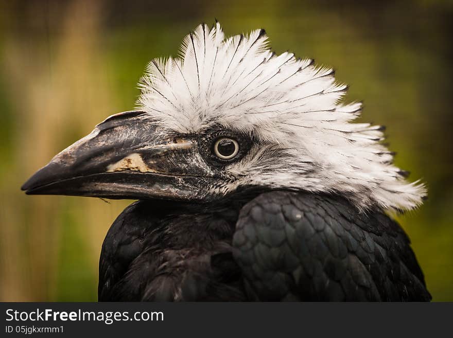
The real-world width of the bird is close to 0.165 metres.
